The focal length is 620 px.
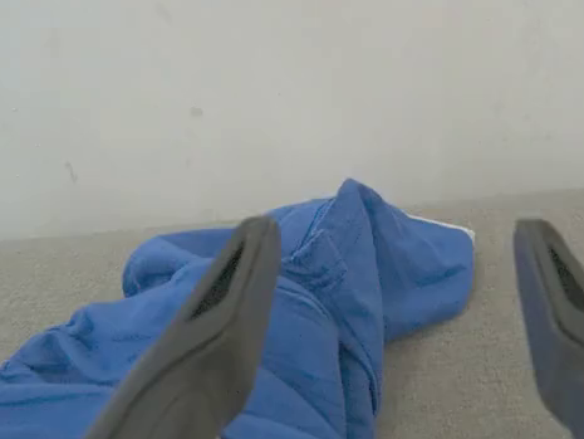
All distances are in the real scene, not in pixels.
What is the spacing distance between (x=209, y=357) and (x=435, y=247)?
0.886ft

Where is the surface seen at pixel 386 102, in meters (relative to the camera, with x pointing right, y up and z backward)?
(0.082, 0.103, -0.539)

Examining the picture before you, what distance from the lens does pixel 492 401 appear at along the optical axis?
270 mm

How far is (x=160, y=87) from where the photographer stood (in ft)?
1.806

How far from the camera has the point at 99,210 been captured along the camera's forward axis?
2.042 feet

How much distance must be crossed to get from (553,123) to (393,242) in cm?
29.6

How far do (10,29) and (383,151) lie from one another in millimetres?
326

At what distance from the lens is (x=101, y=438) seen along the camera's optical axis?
7.5 cm

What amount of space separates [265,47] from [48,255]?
0.747ft

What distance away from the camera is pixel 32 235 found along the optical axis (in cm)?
64.2

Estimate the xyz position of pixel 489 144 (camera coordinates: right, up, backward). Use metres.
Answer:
(0.180, 0.068, -0.551)

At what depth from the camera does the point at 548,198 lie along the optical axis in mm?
438

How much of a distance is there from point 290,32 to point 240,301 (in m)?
0.451

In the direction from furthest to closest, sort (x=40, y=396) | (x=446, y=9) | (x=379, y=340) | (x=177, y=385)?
1. (x=446, y=9)
2. (x=379, y=340)
3. (x=40, y=396)
4. (x=177, y=385)

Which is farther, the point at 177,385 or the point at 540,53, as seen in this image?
the point at 540,53

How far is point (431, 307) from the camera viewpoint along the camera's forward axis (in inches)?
12.48

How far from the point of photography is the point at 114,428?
7.7 cm

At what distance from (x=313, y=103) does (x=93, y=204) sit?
229 mm

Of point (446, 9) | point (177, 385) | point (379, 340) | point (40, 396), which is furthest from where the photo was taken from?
point (446, 9)

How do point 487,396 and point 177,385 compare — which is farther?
point 487,396

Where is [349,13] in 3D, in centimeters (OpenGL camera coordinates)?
(4.6, 16.9, -50.0)

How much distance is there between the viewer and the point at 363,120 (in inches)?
21.65
